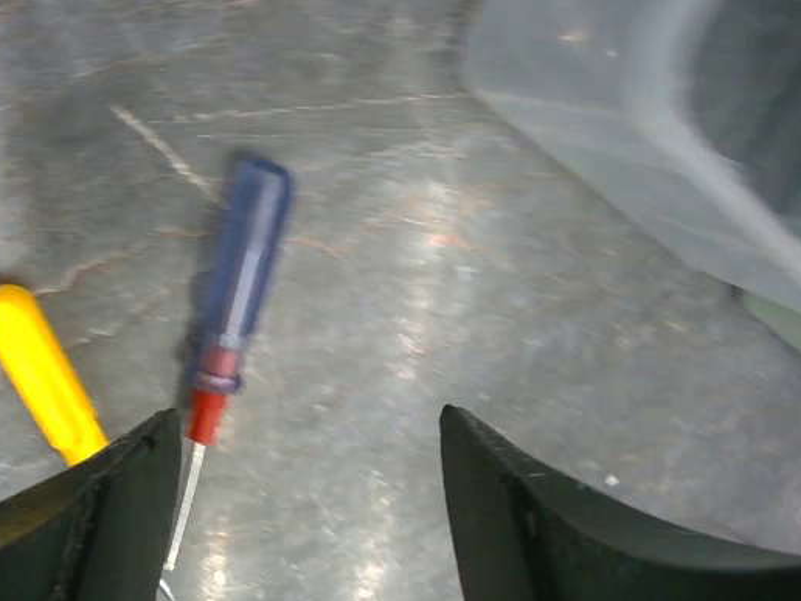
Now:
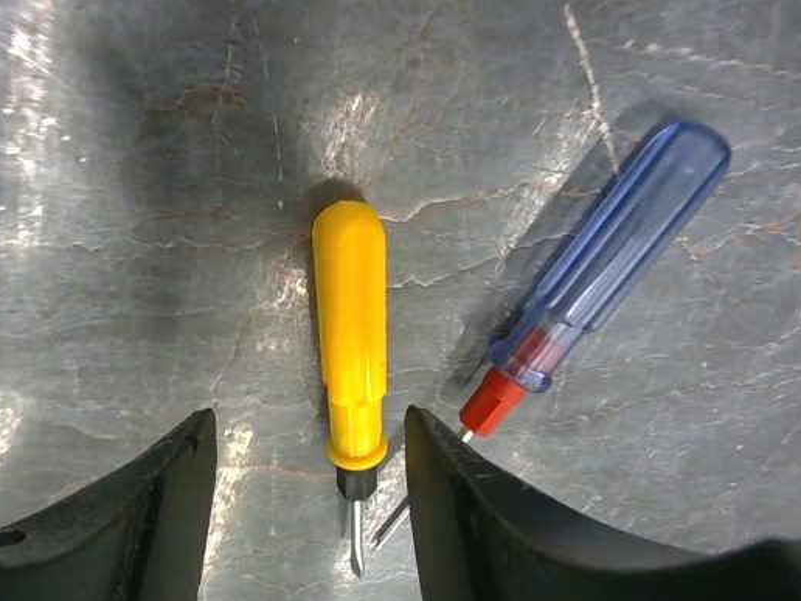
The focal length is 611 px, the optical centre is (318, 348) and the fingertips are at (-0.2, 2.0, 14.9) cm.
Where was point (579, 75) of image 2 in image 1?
[152, 149]
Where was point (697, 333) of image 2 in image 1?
[377, 311]
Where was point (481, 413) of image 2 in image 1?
[197, 425]
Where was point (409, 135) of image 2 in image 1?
[33, 226]
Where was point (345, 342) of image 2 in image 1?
[38, 398]
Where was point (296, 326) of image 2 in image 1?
[12, 395]
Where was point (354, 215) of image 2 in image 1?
[4, 297]
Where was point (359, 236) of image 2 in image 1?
[13, 313]
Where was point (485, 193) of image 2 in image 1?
[122, 251]
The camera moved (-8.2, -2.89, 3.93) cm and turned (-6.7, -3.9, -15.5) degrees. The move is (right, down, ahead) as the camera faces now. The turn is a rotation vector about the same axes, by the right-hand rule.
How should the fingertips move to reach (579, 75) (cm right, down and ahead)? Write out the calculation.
Match in image 1: (152, 149)
Lens distortion: small
Corrected for the turn = (152, 149) rotated by (6.7, 3.9, 15.5) degrees = (259, 37)
Parallax in x = 259 - 579 = -320 px
Pixels from centre = 259 - 318 = -59 px
Depth = (focal length · move right - pixels from centre · move ahead) / parallax = (611 · (-8.2) - (-59) · 3.93) / (-320) = (-5010.2 - (-231.87)) / (-320) = -4778.33 / (-320) = 14.9 cm
Right of the camera = (x - centre x) · depth / focal length = (579 - 318) · 14.9 / 611 = 6.4 cm
Down from the camera = (y - centre y) · depth / focal length = (75 - 348) · 14.9 / 611 = -6.7 cm
Offset = (right, down, depth) - fingertips = (6.4, -6.7, 14.9) - (-0.2, 2.0, 14.9) = (6.6, -8.7, 0.0) cm
Is that point where the fingertips would close? no
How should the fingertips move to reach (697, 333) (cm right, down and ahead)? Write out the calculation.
Match in image 1: (377, 311)
Lens distortion: small
Corrected for the turn = (377, 311) rotated by (6.7, 3.9, 15.5) degrees = (438, 262)
Parallax in x = 438 - 697 = -259 px
Pixels from centre = 438 - 318 = 120 px
Depth = (focal length · move right - pixels from centre · move ahead) / parallax = (611 · (-8.2) - 120 · 3.93) / (-259) = (-5010.2 - 471.6) / (-259) = -5481.8 / (-259) = 21.2 cm
Right of the camera ≈ 13.3 cm
Down from the camera ≈ -0.5 cm
Offset = (right, down, depth) - fingertips = (13.3, -0.5, 21.2) - (-0.2, 2.0, 14.9) = (13.5, -2.5, 6.3) cm
Is that point where the fingertips would close? no
